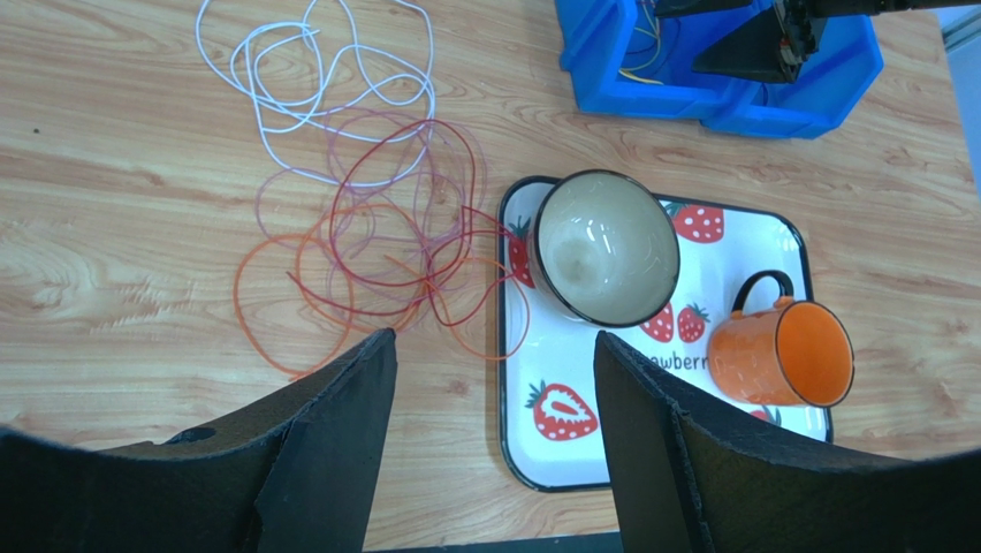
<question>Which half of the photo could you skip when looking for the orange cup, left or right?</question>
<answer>left</answer>
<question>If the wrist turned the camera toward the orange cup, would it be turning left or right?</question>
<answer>right</answer>
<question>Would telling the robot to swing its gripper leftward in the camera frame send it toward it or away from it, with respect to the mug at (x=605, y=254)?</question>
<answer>away from it</answer>
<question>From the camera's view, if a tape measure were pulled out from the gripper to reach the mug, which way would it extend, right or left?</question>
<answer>right</answer>
